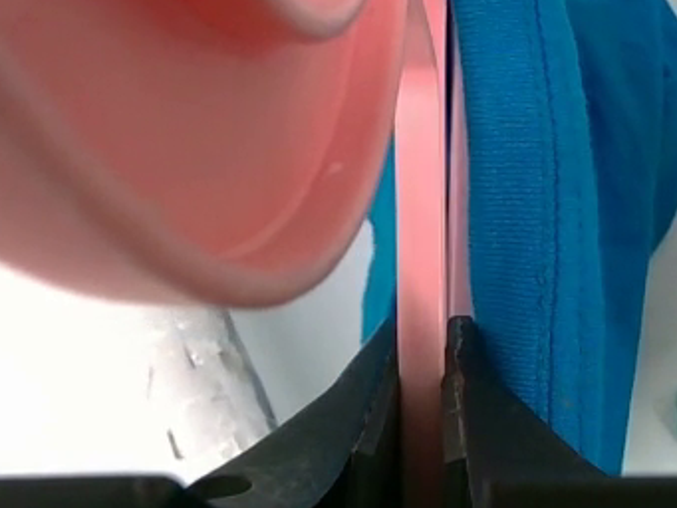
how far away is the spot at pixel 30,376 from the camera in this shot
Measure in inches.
Depth: 18.4 inches.
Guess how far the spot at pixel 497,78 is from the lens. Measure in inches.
I'd say 5.3 inches.
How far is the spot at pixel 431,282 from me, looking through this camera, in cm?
Roughly 12.1 centimeters.
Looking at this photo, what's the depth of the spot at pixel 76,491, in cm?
The spot at pixel 76,491 sits about 3.7 centimeters away.
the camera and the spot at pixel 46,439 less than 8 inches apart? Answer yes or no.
No
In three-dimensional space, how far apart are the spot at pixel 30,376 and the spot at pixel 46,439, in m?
approx 0.036 meters
